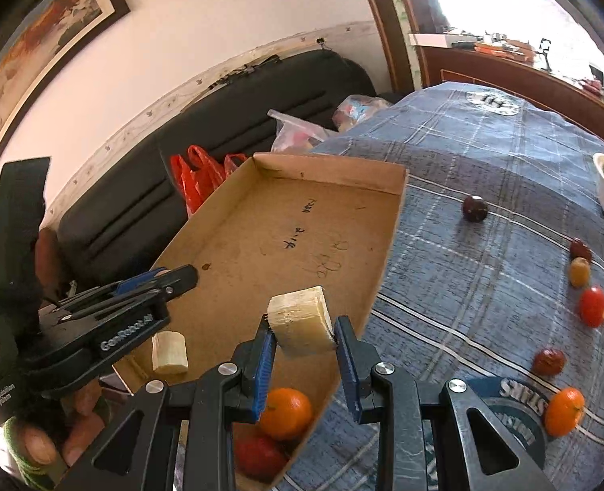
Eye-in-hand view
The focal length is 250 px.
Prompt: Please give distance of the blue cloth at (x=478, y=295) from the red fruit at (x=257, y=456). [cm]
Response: 19.4 centimetres

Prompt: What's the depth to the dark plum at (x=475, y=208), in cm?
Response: 19.0 centimetres

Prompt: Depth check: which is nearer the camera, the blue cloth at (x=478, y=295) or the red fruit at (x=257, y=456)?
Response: The red fruit

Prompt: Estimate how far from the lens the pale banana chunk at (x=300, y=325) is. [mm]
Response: 104 millimetres

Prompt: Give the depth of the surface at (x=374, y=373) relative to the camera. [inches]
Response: 2.9 inches

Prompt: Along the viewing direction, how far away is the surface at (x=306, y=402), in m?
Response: 0.126 metres

